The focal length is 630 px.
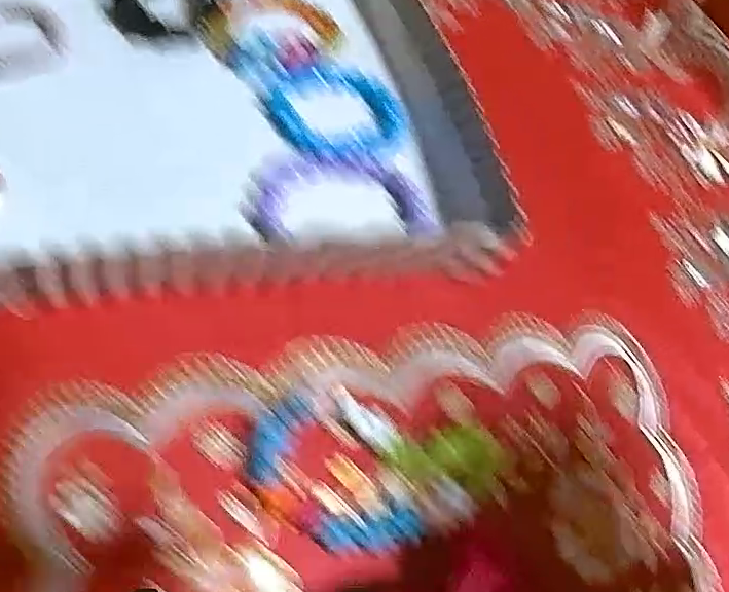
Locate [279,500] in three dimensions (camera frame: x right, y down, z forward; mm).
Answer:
(-28, 67, 198)

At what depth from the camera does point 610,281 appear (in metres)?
0.30

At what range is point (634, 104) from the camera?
0.41 meters

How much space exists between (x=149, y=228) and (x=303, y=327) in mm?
70

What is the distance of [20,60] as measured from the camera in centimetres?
25.6

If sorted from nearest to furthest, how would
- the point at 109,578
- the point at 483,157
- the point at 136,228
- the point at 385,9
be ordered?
the point at 109,578, the point at 136,228, the point at 483,157, the point at 385,9

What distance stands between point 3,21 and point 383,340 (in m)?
0.25

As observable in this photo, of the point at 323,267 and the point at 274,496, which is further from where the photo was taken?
the point at 323,267

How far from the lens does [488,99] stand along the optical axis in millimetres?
344

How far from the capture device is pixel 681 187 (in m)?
0.38

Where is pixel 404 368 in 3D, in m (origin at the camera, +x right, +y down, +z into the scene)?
(0.015, 0.027, 0.238)

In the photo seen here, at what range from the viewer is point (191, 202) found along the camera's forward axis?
24.2 centimetres

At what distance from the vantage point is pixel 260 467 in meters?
0.20

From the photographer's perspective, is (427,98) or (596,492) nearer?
(596,492)

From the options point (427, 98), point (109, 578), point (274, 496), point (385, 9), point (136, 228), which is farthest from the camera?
point (385, 9)

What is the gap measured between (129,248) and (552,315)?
0.601ft

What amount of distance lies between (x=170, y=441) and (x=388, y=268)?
104 millimetres

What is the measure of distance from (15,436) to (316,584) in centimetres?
11.1

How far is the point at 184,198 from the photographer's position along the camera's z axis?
24.2 centimetres

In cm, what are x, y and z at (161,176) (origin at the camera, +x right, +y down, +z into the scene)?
(-7.9, -5.1, 24.4)

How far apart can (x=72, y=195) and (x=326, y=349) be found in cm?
11.6

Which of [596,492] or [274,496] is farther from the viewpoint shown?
[596,492]

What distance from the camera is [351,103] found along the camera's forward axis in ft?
0.98
